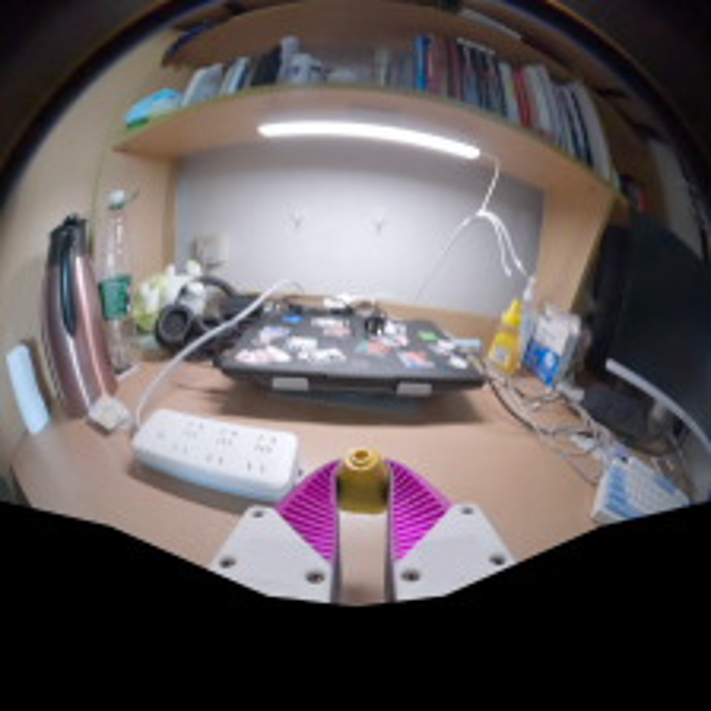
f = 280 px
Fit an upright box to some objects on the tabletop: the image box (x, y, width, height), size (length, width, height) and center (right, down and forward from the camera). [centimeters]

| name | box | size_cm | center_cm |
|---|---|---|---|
| white power strip | [133, 409, 165, 93] | [17.7, 6.8, 3.1] | [-14.3, 10.1, 23.7] |

